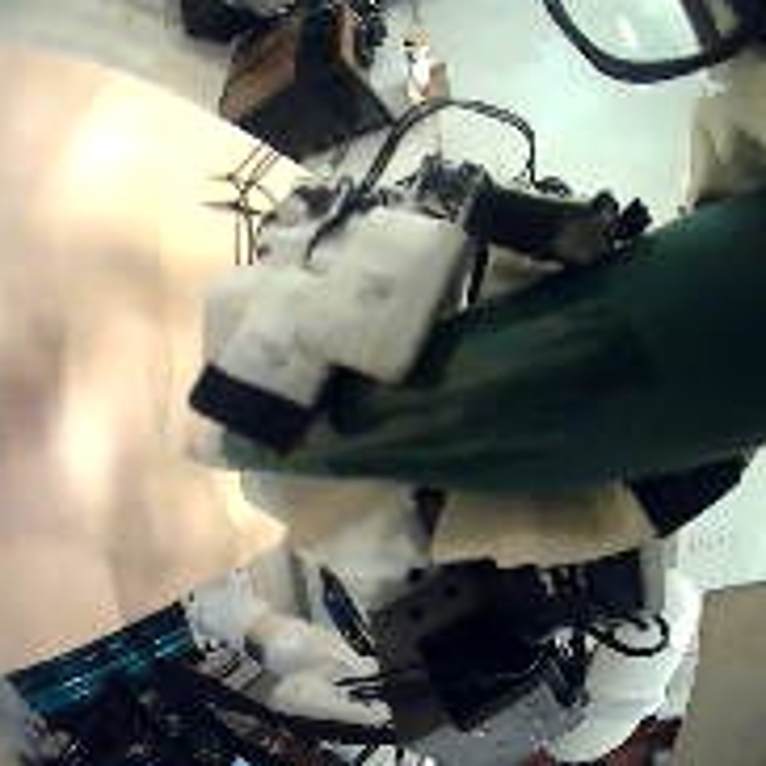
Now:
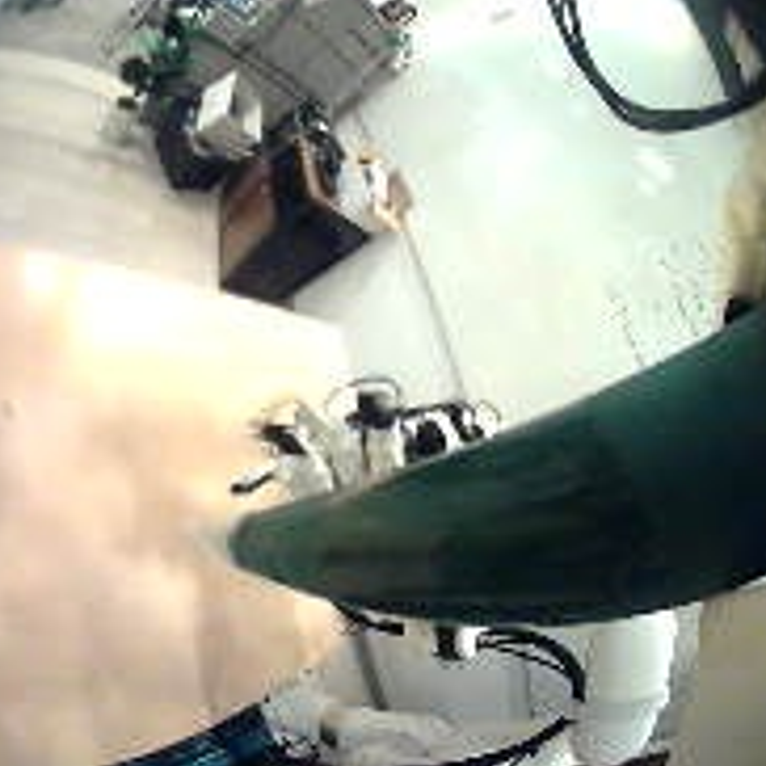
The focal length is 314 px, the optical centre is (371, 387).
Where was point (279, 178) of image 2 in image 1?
[309, 38]
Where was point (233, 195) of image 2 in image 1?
[252, 49]
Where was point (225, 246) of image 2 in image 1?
[228, 97]
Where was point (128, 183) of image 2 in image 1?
[139, 23]
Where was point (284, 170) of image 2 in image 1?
[316, 31]
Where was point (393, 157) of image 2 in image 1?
[442, 51]
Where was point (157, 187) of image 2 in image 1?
[170, 31]
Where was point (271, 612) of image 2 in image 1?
[207, 497]
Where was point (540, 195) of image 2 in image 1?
[590, 135]
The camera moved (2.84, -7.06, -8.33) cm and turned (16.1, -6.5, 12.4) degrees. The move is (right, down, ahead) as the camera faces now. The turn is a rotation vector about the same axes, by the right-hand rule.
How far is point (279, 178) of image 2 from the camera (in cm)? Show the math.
Match in image 1: (309, 38)
Lens distortion: too large to triangulate
Estimated depth ≈ 130.8 cm
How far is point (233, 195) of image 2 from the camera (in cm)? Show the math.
Match in image 1: (252, 49)
Lens distortion: too large to triangulate
Estimated depth ≈ 149.2 cm
